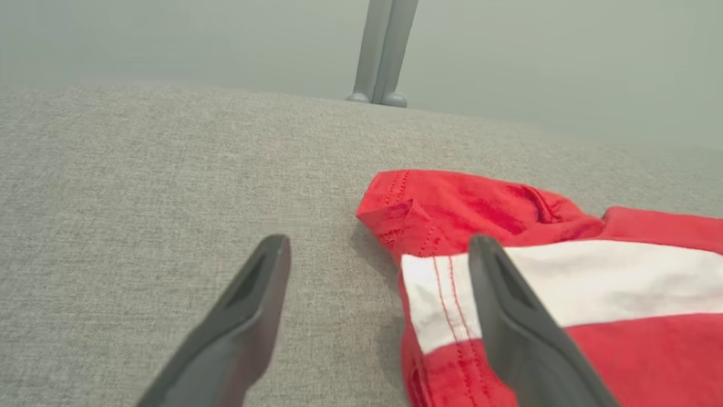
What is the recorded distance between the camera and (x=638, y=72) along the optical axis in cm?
77.0

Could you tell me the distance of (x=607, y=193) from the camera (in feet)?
1.067

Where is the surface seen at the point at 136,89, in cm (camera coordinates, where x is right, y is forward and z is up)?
(-16.5, 32.9, 8.3)

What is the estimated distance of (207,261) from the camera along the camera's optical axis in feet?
0.652

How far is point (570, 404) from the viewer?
64 mm

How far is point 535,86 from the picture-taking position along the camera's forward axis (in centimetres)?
76.2

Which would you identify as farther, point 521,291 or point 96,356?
point 96,356

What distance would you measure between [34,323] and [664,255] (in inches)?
9.75

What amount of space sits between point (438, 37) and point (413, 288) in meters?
0.618

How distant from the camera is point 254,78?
670 mm

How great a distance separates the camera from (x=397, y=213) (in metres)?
0.200

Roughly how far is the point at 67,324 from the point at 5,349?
0.066ft

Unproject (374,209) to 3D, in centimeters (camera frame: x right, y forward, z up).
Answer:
(0.6, 20.7, -0.3)

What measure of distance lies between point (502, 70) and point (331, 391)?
0.688 meters

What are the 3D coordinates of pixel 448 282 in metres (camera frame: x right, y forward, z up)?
(0.030, 0.152, -0.027)

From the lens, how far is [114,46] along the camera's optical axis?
2.002 ft

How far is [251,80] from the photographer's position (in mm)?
671

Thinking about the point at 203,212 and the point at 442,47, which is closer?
the point at 203,212

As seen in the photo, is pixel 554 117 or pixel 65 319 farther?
pixel 554 117

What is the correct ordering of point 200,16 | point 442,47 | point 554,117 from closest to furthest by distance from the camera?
point 200,16 < point 442,47 < point 554,117

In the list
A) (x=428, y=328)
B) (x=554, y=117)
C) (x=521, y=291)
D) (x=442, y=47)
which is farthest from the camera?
(x=554, y=117)

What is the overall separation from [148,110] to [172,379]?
10.80 inches

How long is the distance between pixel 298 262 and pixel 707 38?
878 mm
